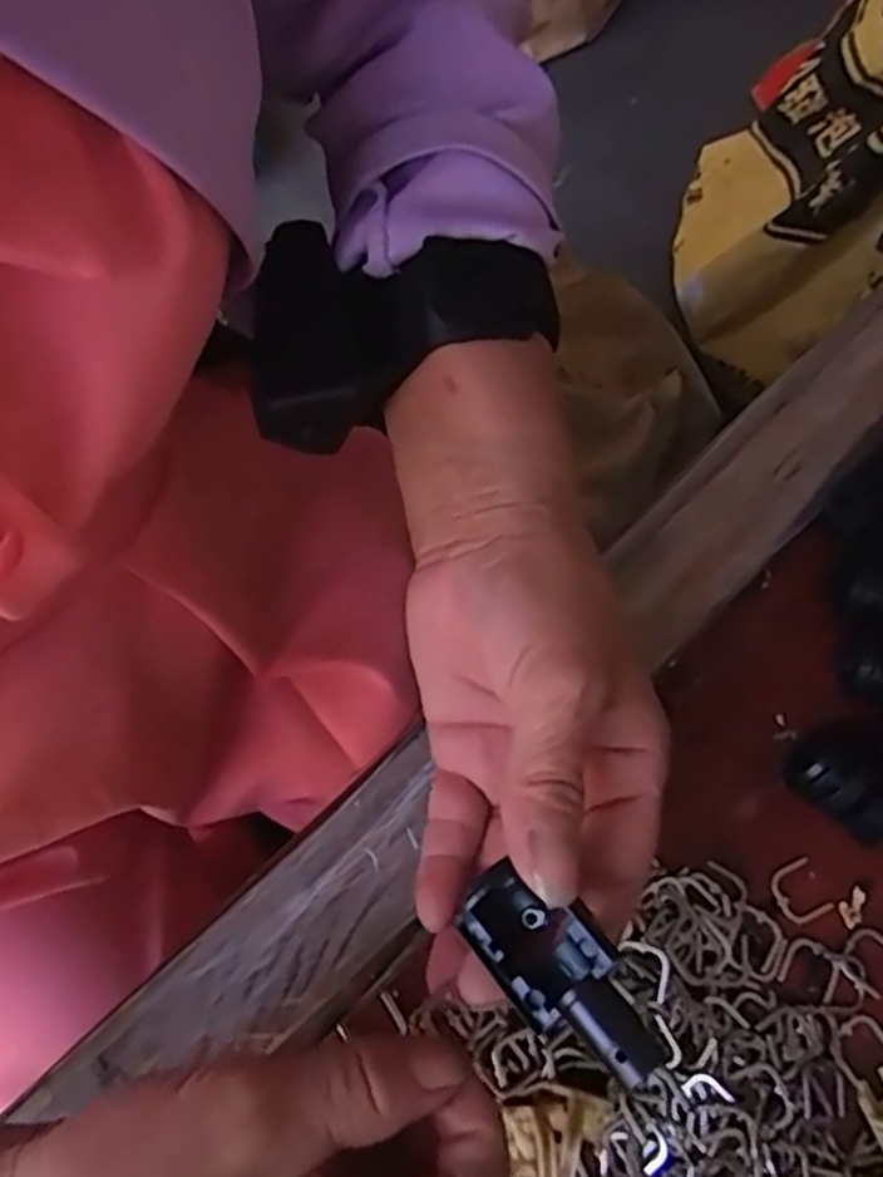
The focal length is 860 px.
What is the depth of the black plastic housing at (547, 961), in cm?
19.7
